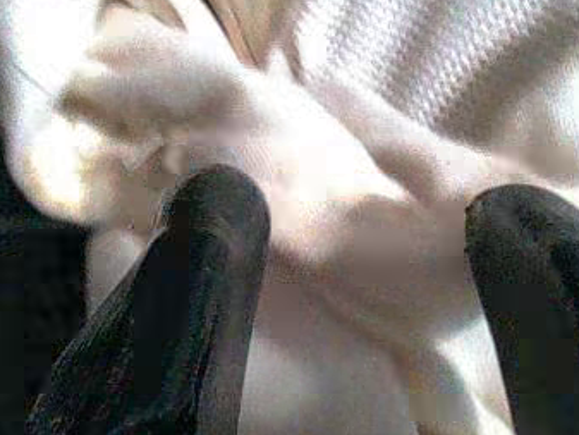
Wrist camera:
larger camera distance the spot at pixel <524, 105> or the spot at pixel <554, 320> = spot at pixel <524, 105>
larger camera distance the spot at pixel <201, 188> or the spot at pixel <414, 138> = spot at pixel <414, 138>
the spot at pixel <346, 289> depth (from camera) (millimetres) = 113
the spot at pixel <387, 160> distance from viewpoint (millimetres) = 127
